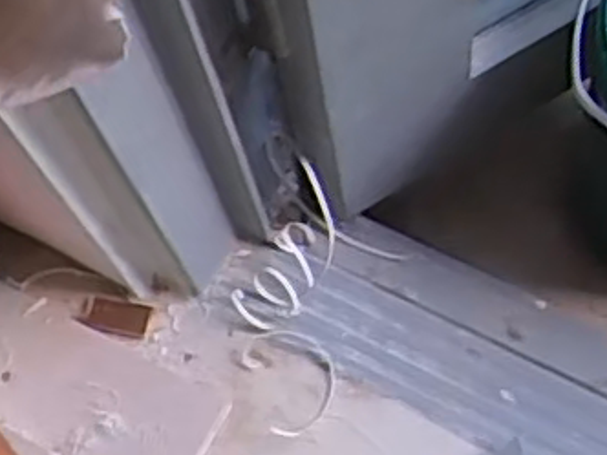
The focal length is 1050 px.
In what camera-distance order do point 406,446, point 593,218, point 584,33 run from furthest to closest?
1. point 593,218
2. point 406,446
3. point 584,33

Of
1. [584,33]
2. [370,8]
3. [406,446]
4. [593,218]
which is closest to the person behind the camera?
[370,8]

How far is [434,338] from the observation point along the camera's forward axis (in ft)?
2.05

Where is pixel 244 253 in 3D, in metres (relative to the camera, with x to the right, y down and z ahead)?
(-0.036, 0.016, 0.656)

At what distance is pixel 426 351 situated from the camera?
24.44 inches

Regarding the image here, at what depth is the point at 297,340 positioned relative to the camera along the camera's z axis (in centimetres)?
62.7

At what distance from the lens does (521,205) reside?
0.70 m

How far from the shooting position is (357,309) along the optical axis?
63.3 cm

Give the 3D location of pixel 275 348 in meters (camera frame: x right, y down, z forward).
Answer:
(-0.016, 0.072, 0.628)

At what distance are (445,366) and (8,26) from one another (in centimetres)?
34.9

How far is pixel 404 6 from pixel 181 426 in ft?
0.90

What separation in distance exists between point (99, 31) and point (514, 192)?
0.42 meters

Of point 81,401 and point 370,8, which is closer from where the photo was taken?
point 370,8

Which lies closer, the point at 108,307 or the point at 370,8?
the point at 370,8

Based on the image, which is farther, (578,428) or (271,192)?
(271,192)

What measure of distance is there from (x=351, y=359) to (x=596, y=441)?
152 millimetres

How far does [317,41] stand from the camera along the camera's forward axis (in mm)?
493

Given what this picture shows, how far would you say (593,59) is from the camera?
0.54m

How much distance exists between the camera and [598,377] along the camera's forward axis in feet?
2.03

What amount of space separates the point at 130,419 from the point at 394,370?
0.16m

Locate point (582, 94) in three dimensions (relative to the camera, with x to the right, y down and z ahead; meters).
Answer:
(0.147, -0.070, 0.544)

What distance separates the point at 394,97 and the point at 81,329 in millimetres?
234

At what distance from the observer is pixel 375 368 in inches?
24.54
